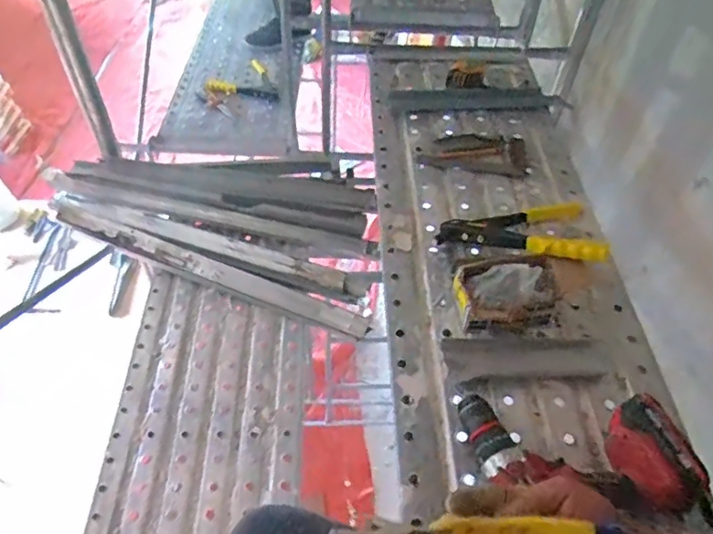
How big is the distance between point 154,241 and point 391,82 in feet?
2.158

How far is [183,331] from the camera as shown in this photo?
1211 millimetres

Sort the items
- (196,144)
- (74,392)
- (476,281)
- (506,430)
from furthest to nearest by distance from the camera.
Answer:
(74,392) > (196,144) > (476,281) > (506,430)

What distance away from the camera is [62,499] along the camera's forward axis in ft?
7.396

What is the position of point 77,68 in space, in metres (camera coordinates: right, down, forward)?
(-0.627, -0.447, 1.243)

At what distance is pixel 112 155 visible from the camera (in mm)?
1420

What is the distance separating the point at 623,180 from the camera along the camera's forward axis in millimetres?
1304

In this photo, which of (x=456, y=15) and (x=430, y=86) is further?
(x=456, y=15)

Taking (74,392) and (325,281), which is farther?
(74,392)

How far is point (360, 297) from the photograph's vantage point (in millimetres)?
1248

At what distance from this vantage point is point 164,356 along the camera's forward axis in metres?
1.172

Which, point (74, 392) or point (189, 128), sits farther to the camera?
point (74, 392)

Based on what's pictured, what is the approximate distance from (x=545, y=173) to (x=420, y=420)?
0.521m

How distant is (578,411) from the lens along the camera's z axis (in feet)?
2.357

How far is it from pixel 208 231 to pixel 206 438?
1.686 feet

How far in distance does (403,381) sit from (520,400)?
152mm

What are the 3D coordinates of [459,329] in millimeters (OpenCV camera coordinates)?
(142, 87, 766)

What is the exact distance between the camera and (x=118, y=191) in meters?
1.402

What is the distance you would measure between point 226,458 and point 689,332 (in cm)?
90.2

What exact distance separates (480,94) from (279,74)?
0.772 m

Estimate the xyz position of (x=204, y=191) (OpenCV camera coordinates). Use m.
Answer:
(-0.390, -0.194, 1.420)

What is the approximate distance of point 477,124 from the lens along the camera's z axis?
42.41 inches

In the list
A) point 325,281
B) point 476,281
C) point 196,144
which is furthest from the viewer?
point 196,144
